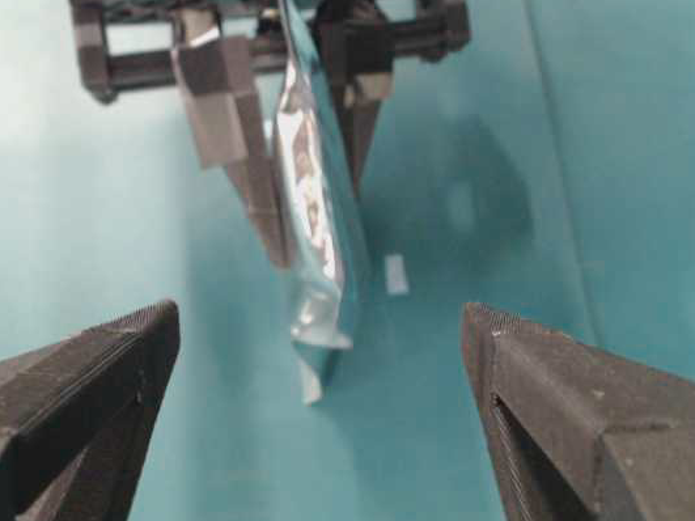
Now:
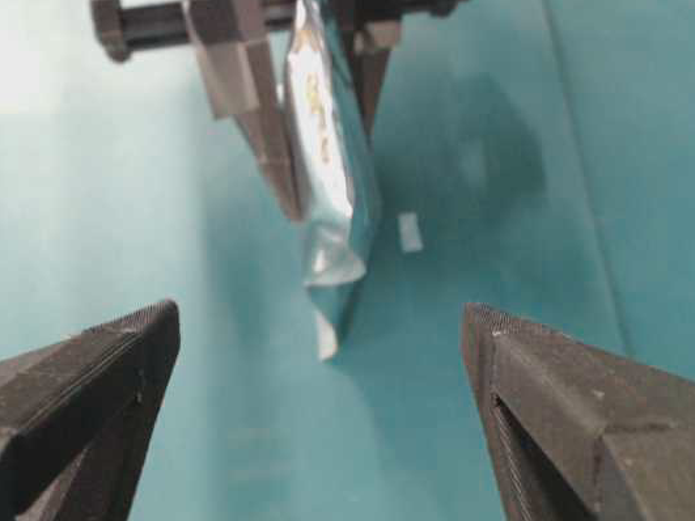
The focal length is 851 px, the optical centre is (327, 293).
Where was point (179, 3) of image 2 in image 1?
[168, 51]
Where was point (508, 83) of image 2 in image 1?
[496, 123]
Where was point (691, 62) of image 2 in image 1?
[679, 106]
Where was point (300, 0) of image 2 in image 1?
[290, 60]
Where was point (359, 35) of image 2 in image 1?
[349, 88]
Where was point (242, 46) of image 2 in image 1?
[232, 98]
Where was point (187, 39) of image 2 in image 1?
[175, 84]
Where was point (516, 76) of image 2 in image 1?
[504, 117]
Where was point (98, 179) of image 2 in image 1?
[82, 215]
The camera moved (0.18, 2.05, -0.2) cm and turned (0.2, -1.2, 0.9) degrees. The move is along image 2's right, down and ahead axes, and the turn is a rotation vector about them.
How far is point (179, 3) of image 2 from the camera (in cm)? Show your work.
Match in image 1: (168, 51)
Lens distortion: small
Without the rotation = (168, 51) rotated by (-0.2, 1.2, -0.9) degrees = (183, 57)
Disparity in y = 57 - 3 = 54 px
Pixels from centre = 57 - 293 = -236 px
Depth = (focal length * move down - pixels from centre * move ahead) / disparity = (851 * 2.05 - (-236) * (-0.2)) / 54 = (1744.55 - 47.2) / 54 = 1697.35 / 54 = 31.4 cm
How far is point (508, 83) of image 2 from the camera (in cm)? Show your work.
Match in image 1: (496, 123)
Lens distortion: small
Without the rotation = (496, 123) rotated by (-0.2, 1.2, -0.9) degrees = (512, 123)
Disparity in y = 123 - 83 = 40 px
Pixels from centre = 123 - 293 = -170 px
Depth = (focal length * move down - pixels from centre * move ahead) / disparity = (851 * 2.05 - (-170) * (-0.2)) / 40 = (1744.55 - 34) / 40 = 1710.55 / 40 = 42.8 cm
